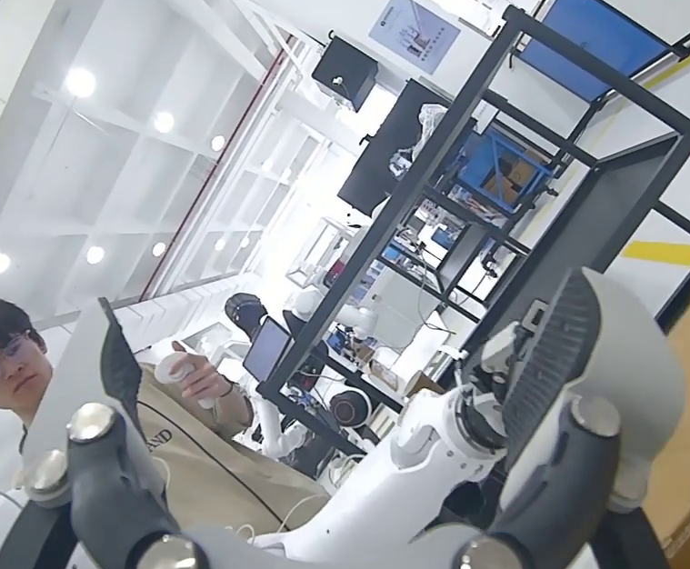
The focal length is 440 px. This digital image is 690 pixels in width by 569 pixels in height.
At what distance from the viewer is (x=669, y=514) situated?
263 mm

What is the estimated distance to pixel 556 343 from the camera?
0.295 feet

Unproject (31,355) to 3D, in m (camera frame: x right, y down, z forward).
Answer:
(-0.642, 0.155, 0.894)

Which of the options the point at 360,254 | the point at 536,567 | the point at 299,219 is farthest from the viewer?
the point at 299,219

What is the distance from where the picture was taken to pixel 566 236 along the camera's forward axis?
86.9cm

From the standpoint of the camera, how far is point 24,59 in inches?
107.19

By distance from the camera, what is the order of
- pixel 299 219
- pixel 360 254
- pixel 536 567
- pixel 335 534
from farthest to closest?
pixel 299 219 → pixel 360 254 → pixel 335 534 → pixel 536 567

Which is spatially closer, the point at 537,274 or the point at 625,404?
the point at 625,404

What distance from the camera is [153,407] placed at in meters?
0.898

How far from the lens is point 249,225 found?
582.4cm

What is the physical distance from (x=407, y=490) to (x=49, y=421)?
43.4 centimetres

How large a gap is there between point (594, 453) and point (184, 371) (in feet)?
3.121

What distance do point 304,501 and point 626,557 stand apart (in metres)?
0.897

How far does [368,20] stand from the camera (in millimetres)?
3398

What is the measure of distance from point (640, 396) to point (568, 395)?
0.042 ft

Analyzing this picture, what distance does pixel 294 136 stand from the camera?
544.0cm

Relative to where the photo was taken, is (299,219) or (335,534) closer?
(335,534)

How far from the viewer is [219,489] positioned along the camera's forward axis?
0.835 metres

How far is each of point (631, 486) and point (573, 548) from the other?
0.068 feet

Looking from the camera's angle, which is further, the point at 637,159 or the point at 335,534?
the point at 637,159

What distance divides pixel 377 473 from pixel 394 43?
12.266ft

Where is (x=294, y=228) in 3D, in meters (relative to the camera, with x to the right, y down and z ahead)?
(-0.695, -0.610, 5.585)

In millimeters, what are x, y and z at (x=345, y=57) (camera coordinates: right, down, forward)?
(-20, -1840, 3542)
